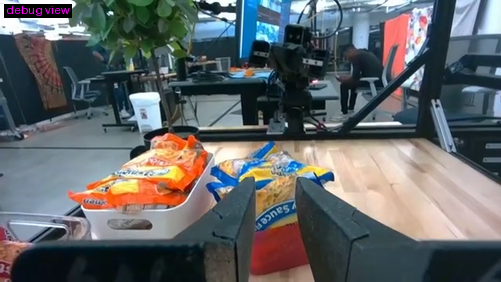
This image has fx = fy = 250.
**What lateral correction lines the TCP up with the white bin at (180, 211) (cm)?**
left by 9.9

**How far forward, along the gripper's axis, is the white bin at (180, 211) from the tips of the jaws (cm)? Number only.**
16.6

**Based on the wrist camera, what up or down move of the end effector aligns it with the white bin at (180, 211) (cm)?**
down by 12.9

